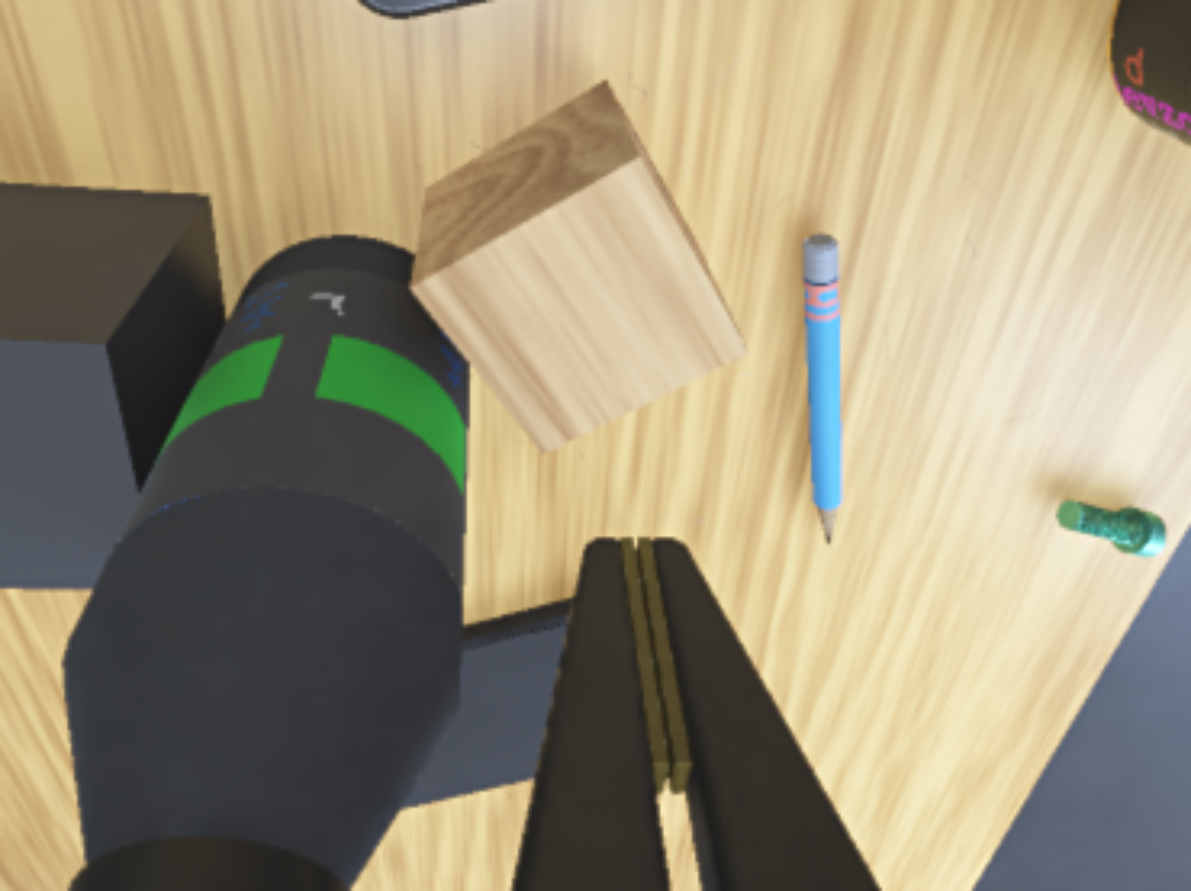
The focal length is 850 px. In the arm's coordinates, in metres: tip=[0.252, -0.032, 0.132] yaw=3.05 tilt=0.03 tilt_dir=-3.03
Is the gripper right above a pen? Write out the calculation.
Pen: pixel (822, 374)
Going straight down, the gripper lands at: (595, 353)
Offset right in the image ≈ 0.050 m
Offset up in the image ≈ -0.001 m
Image right, in the arm's axes = (cos(yaw), sin(yaw)) = (cos(3.05), sin(3.05)) = (-0.996, 0.091)
Image up, in the arm's axes = (-sin(yaw), cos(yaw)) = (-0.091, -0.996)
Move = offset right × image right + offset up × image up = 0.050 × (-0.996, 0.091) + (-0.001) × (-0.091, -0.996) = (-0.050, 0.006) m
Target = tip + move = (0.252, -0.032) + (-0.050, 0.006) = (0.202, -0.026) m
Distance to move = √((-0.050)² + 0.006²) = 0.050 m
Lined up (within 0.02 m)? 0.050 ≥ 0.02, so no
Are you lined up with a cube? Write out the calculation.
Cube: pixel (571, 275)
Going straight down, the gripper lands at: (595, 353)
Offset right in the image ≈ -0.011 m
Offset up in the image ≈ 0.042 m
Image right, in the arm's axes = (cos(yaw), sin(yaw)) = (cos(3.05), sin(3.05)) = (-0.996, 0.091)
Image up, in the arm's axes = (-sin(yaw), cos(yaw)) = (-0.091, -0.996)
Move = offset right × image right + offset up × image up = -0.011 × (-0.996, 0.091) + 0.042 × (-0.091, -0.996) = (0.007, -0.043) m
Target = tip + move = (0.252, -0.032) + (0.007, -0.043) = (0.259, -0.075) m
Distance to move = √(0.007² + (-0.043)²) = 0.044 m
Lined up (within 0.02 m)? 0.044 ≥ 0.02, so no
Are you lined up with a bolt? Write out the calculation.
Bolt: pixel (1115, 525)
Going straight down, the gripper lands at: (595, 353)
Offset right in the image ≈ 0.137 m
Offset up in the image ≈ -0.049 m
Image right, in the arm's axes = (cos(yaw), sin(yaw)) = (cos(3.05), sin(3.05)) = (-0.996, 0.091)
Image up, in the arm's axes = (-sin(yaw), cos(yaw)) = (-0.091, -0.996)
Move = offset right × image right + offset up × image up = 0.137 × (-0.996, 0.091) + (-0.049) × (-0.091, -0.996) = (-0.132, 0.061) m
Target = tip + move = (0.252, -0.032) + (-0.132, 0.061) = (0.120, 0.029) m
Distance to move = √((-0.132)² + 0.061²) = 0.145 m
Lined up (within 0.02 m)? 0.145 ≥ 0.02, so no
